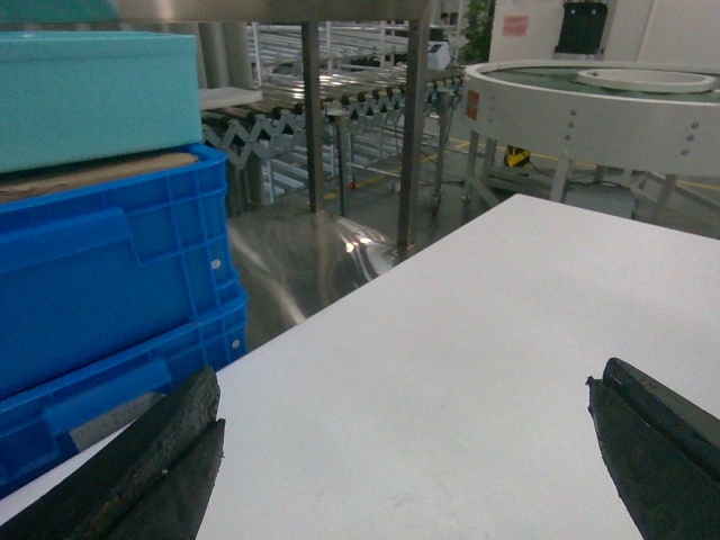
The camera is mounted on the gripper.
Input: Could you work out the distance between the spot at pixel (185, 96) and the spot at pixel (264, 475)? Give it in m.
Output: Around 0.365 m.
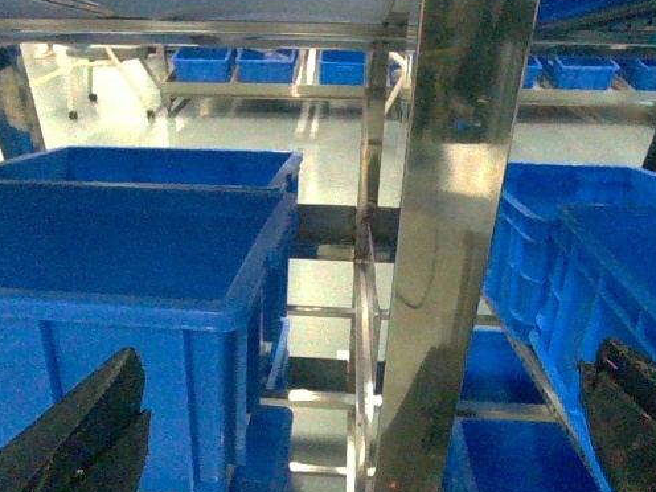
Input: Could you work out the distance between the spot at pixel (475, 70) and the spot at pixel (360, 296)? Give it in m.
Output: Around 0.607 m.
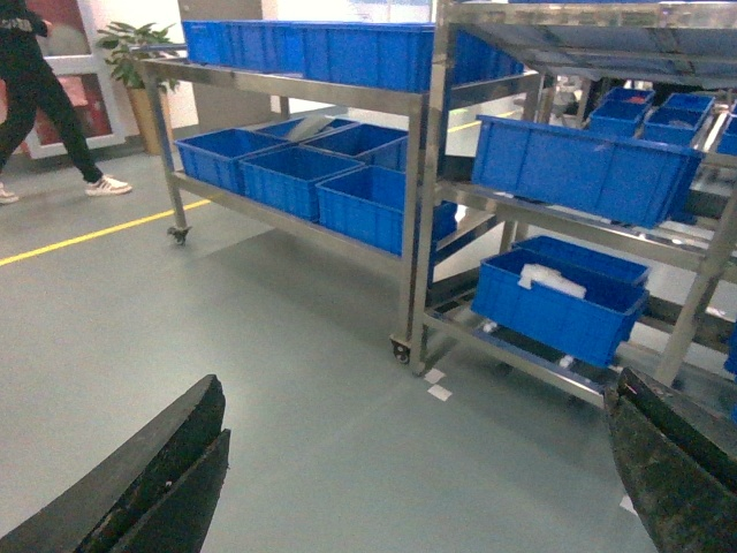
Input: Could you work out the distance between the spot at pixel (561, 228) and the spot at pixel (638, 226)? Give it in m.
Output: Around 0.167 m.
